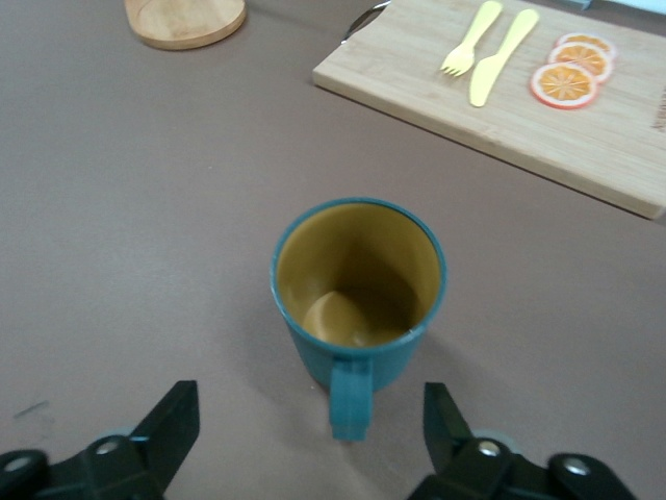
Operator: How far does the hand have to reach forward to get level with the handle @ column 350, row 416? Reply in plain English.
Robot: Only counting the approach direction, the handle @ column 350, row 416 is forward of the fingertip plane by 0.8 centimeters.
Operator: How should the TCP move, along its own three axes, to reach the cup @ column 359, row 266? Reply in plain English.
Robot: Using the gripper's own axes, the move from the fingertips to the cup @ column 359, row 266 is 2.5 centimeters to the right, 4.6 centimeters up and 10.1 centimeters forward.
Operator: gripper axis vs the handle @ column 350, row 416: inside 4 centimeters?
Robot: yes
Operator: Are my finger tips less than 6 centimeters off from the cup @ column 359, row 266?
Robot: no
